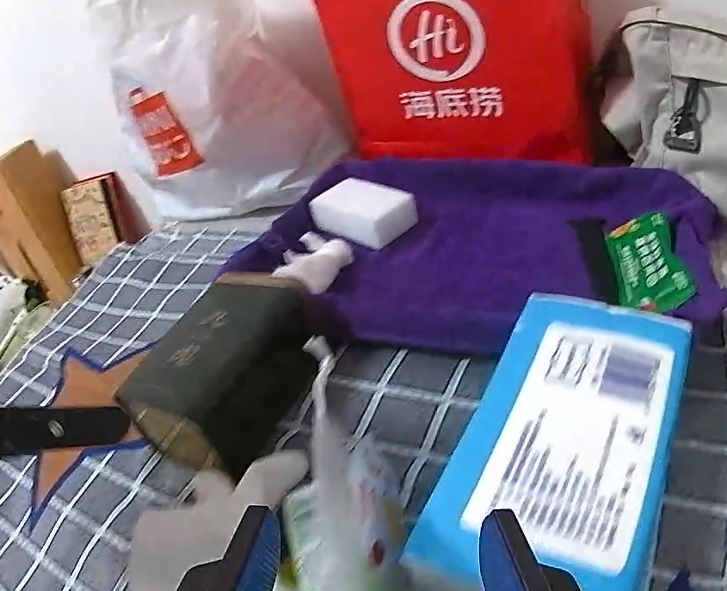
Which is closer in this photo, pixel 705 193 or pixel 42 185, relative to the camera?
pixel 705 193

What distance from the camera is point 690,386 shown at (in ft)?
0.872

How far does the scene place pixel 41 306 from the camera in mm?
1111

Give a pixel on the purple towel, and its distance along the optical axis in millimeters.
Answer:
(480, 238), 423 millimeters

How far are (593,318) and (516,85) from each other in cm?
26.0

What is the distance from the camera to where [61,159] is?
3.000 ft

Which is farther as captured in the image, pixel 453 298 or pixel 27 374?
pixel 27 374

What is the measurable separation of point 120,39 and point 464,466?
49.7cm

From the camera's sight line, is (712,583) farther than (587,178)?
No

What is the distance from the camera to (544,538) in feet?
0.543

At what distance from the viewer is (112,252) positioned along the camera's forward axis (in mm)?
582

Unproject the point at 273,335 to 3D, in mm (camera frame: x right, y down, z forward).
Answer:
(-53, 23, 308)

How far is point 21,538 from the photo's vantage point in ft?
0.953

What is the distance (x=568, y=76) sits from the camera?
0.392 metres

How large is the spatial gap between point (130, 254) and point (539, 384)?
0.506 metres

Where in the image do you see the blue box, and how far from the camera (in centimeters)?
(565, 454), 19.0 centimeters

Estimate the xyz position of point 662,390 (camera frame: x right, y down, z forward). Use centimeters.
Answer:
(12.9, 3.7, 20.0)

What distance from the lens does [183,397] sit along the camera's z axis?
268 millimetres

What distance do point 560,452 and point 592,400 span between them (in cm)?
3.0
